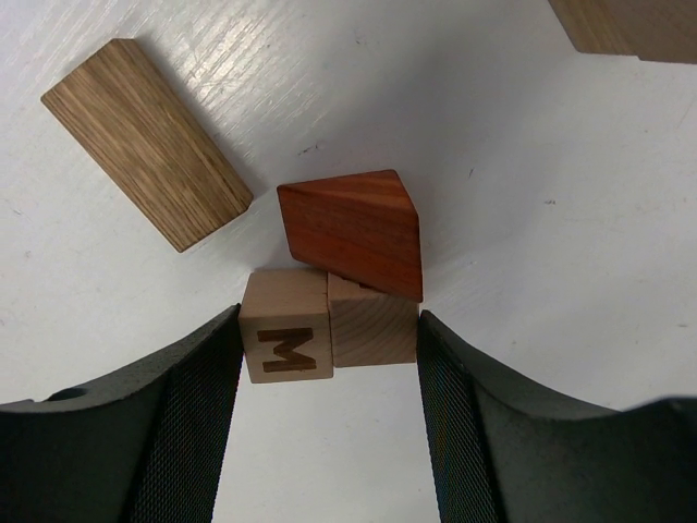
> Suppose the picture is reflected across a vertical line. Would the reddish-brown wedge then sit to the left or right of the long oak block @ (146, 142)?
Left.
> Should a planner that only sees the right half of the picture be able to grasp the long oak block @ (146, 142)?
No.
